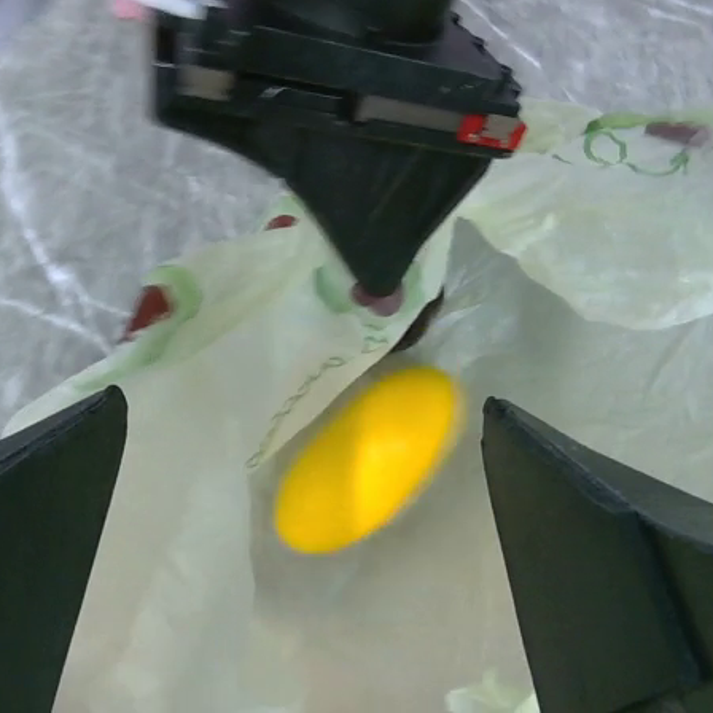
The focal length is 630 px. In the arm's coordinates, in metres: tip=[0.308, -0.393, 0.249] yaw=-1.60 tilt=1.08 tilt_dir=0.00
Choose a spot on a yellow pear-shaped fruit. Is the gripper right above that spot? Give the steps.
Yellow pear-shaped fruit: pixel (384, 446)
Where the gripper would land: (334, 436)
Offset right in the picture ≈ 0.025 m
Offset up in the picture ≈ -0.005 m
Picture right, in the arm's axes = (cos(yaw), sin(yaw)) = (cos(-1.60), sin(-1.60)) = (-0.029, -1.000)
Picture up, in the arm's axes = (-sin(yaw), cos(yaw)) = (1.000, -0.029)
Move = offset right * picture right + offset up * picture up = 0.025 * (-0.029, -1.000) + (-0.005) * (1.000, -0.029) = (-0.006, -0.025) m
Goal = tip + move = (0.308, -0.393) + (-0.006, -0.025) = (0.302, -0.418) m
Length of the move = sqrt((-0.006)^2 + (-0.025)^2) = 0.026 m
Lined up (within 0.02 m)? 0.026 >= 0.02, so no
